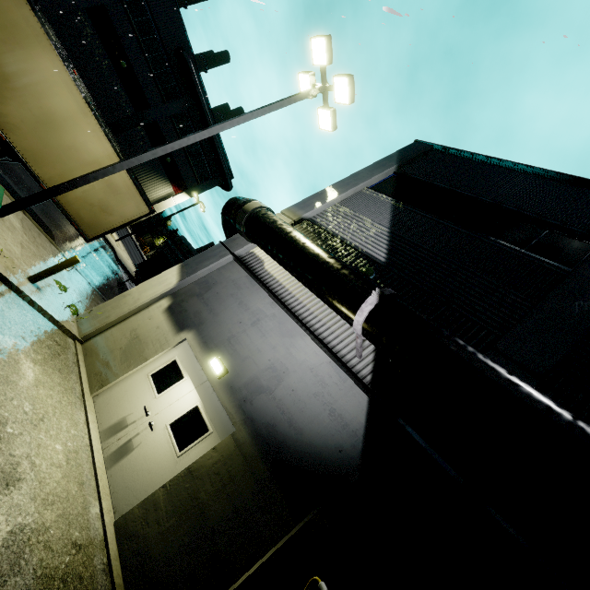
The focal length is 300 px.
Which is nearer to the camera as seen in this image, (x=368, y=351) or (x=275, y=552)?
(x=275, y=552)

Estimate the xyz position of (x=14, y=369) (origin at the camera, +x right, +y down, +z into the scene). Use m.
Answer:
(-4.99, 1.32, 5.24)

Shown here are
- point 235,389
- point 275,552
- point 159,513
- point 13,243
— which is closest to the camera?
point 275,552

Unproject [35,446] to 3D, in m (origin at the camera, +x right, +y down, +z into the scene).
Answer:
(-4.09, 2.39, 4.64)

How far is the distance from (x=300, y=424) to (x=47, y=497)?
4.01 metres

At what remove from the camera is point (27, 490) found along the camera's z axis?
4.04 meters

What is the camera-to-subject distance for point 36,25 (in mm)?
8047

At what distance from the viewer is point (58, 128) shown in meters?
9.36

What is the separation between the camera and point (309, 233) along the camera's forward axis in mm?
10125

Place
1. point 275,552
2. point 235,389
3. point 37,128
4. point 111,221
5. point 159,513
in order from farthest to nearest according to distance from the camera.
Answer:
point 111,221 > point 37,128 > point 235,389 > point 159,513 > point 275,552

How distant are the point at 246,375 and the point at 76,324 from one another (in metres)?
5.61

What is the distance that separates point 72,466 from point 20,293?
4.24m

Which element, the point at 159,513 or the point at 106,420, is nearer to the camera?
the point at 159,513

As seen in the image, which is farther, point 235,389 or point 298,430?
point 235,389

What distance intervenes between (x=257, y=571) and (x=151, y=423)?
3.53 meters

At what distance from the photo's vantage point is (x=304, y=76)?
31.2 ft

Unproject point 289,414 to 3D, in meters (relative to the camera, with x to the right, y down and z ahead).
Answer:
(-0.12, 2.41, 5.96)

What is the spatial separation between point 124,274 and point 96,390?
70.0 ft

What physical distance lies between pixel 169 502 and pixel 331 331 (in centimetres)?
462

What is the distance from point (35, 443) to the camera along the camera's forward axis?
15.3 ft

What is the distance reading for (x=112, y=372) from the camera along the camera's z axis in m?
7.43

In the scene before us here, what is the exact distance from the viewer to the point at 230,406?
6.29 meters

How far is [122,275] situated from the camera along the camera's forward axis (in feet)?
78.2
